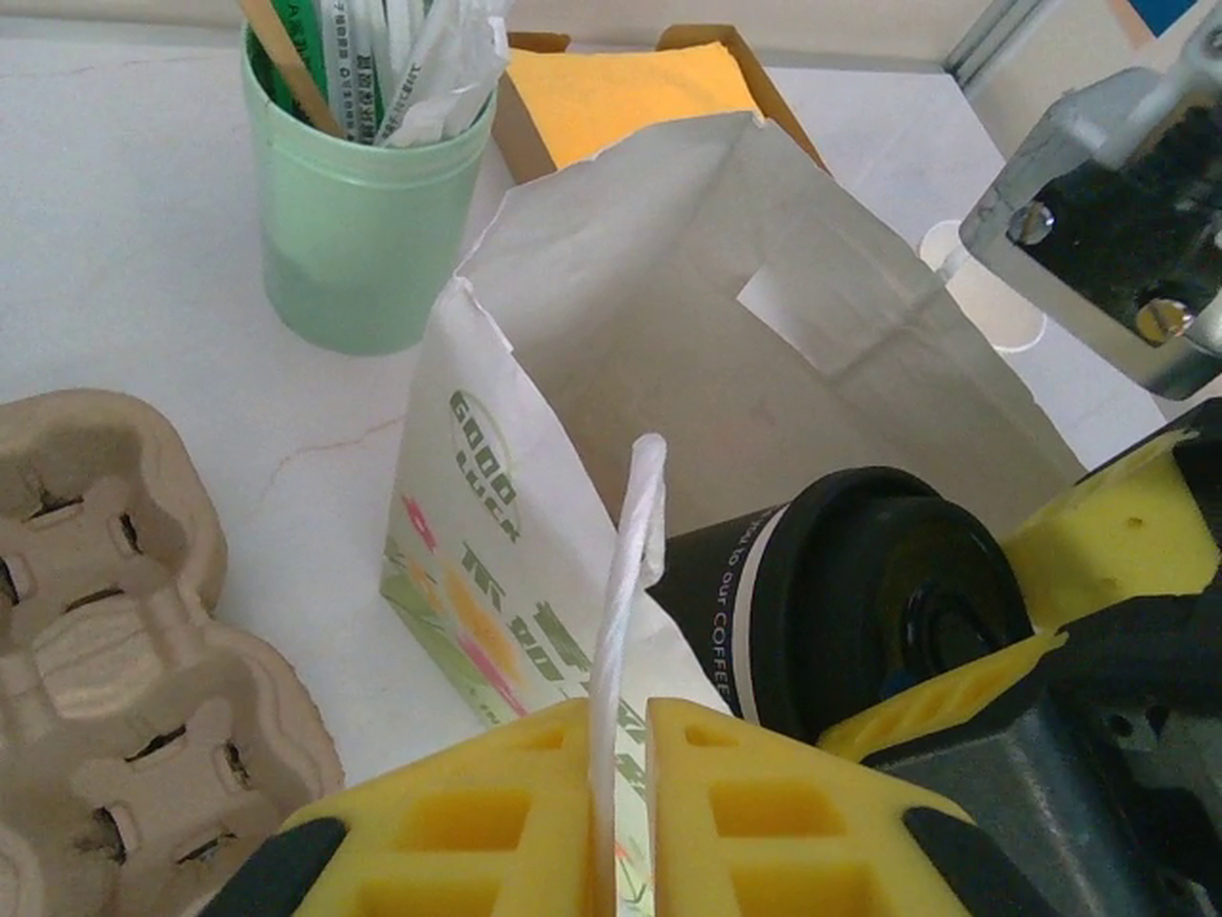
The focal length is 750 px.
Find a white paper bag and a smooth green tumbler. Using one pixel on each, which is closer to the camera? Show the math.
White paper bag: at (690, 287), depth ~ 25.9 cm
Smooth green tumbler: at (363, 220), depth ~ 32.8 cm
Depths: 25.9 < 32.8
Closer to the camera: white paper bag
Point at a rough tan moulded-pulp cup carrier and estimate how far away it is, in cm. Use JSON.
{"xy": [163, 740], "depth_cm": 29.1}
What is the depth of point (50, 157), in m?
0.414
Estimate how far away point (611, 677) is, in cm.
8.2
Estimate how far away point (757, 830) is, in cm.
7.2
